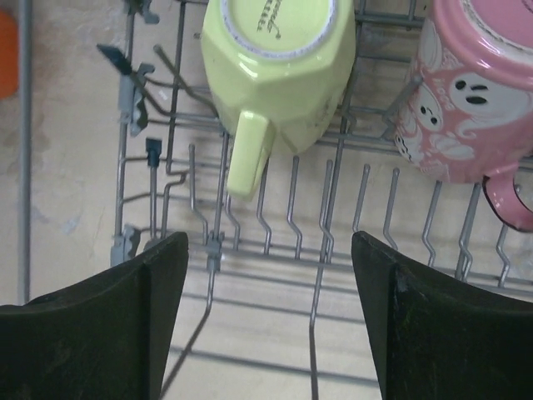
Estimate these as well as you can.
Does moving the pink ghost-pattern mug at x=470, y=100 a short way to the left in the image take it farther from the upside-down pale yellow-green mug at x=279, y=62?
no

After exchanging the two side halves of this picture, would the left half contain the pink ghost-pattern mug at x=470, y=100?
yes

